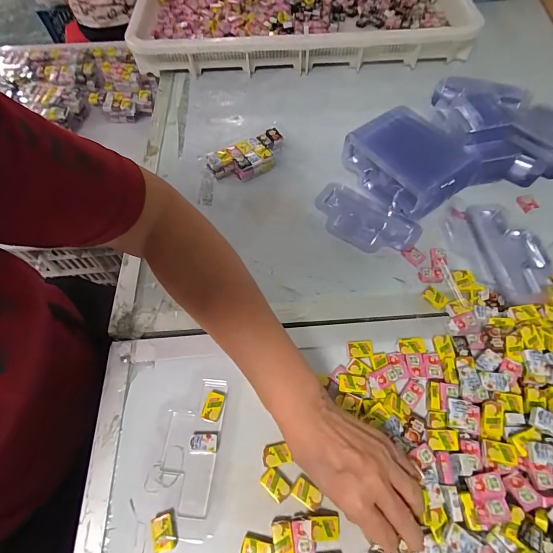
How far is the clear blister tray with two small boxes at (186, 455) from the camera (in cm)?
32.9
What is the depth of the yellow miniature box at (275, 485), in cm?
31.1
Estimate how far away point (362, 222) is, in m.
0.451
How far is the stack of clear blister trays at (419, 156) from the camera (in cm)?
45.9
